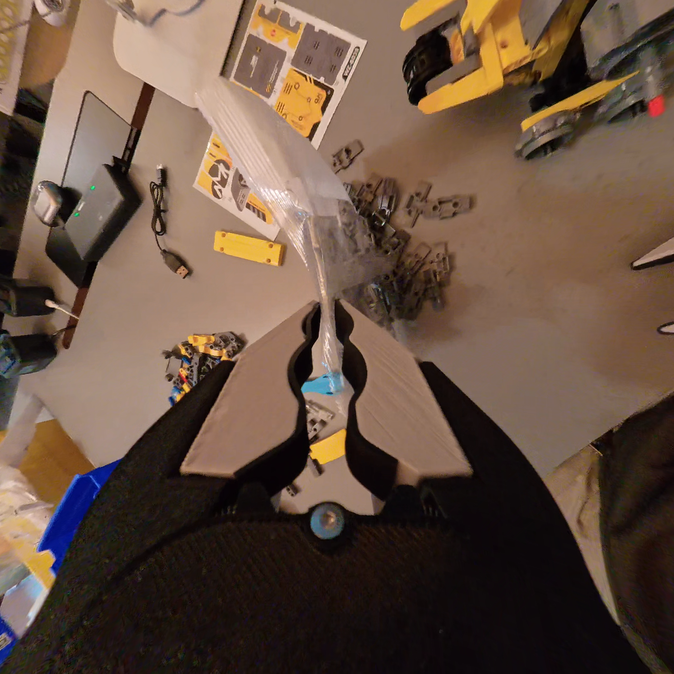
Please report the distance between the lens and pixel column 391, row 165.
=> The depth is 26.6 centimeters.
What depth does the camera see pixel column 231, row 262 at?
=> Roughly 34.5 centimeters from the viewpoint.
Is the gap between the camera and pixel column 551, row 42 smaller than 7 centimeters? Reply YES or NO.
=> NO
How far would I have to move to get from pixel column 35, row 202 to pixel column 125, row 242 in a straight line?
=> Somewhere around 16.5 centimeters.
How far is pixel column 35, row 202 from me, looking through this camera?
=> Looks like 42.1 centimeters.
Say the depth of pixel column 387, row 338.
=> About 10.8 centimeters.
